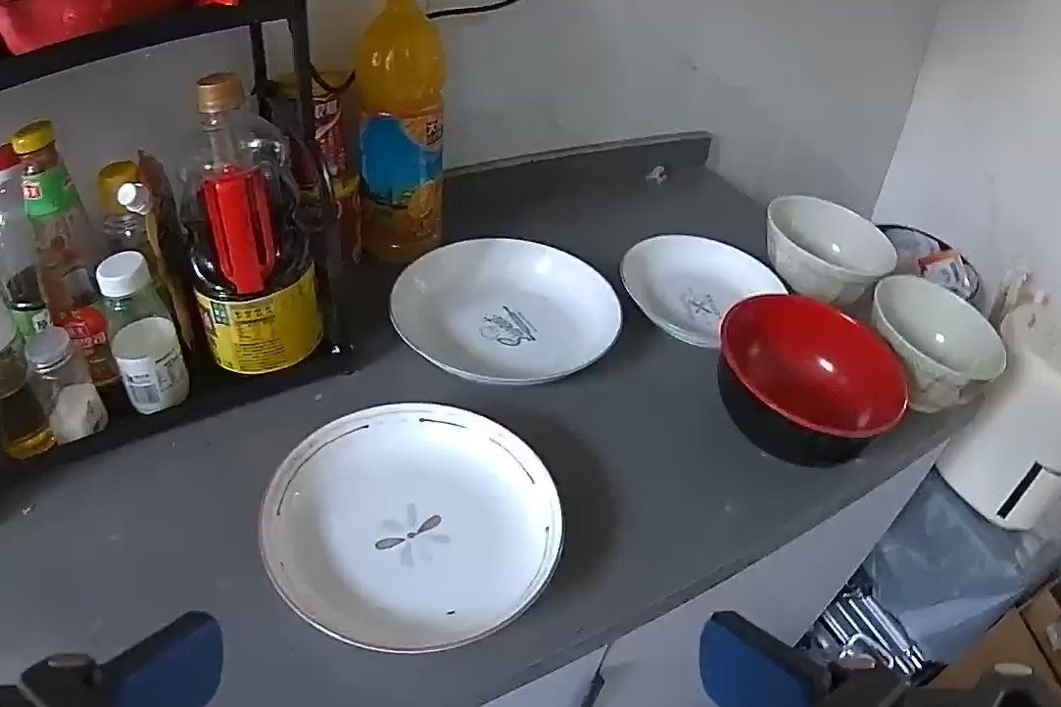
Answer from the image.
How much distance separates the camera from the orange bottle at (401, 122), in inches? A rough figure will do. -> 23 inches.
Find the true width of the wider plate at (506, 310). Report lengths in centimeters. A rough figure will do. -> 20 centimeters.
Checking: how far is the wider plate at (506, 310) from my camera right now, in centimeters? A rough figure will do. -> 66 centimeters.
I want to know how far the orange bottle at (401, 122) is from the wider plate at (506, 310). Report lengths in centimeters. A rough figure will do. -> 20 centimeters.
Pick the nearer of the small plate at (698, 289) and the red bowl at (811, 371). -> The red bowl.
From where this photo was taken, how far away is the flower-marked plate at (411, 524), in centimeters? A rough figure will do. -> 50 centimeters.
